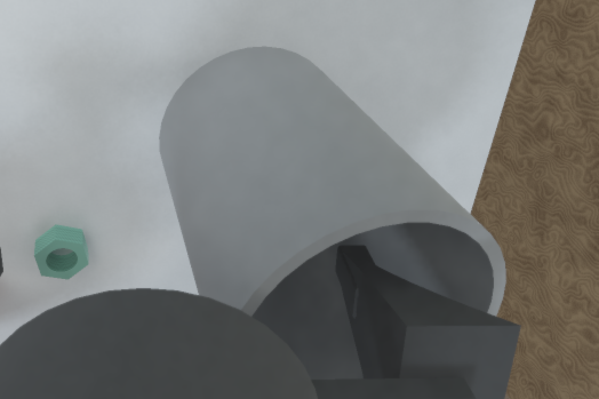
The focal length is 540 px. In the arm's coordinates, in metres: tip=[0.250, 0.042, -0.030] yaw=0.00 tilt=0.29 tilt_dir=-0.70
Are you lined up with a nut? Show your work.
Nut: pixel (61, 262)
Going straight down, the gripper lands at: (150, 165)
Gap right in the picture ≈ -0.033 m
Gap up in the picture ≈ -0.034 m
Picture right, in the arm's axes = (cos(yaw), sin(yaw)) = (cos(0.00), sin(0.00)) = (1.000, 0.000)
Picture up, in the arm's axes = (-sin(yaw), cos(yaw)) = (0.000, 1.000)
Move = gap right × picture right + gap up × picture up = -0.033 × (1.000, 0.000) + (-0.034) × (0.000, 1.000) = (-0.033, -0.034) m
New position = tip + move = (0.250, 0.042) + (-0.033, -0.034) = (0.217, 0.008) m
Distance to move = √((-0.033)² + (-0.034)²) = 0.047 m
Lined up (within 0.02 m)? 0.047 ≥ 0.02, so no
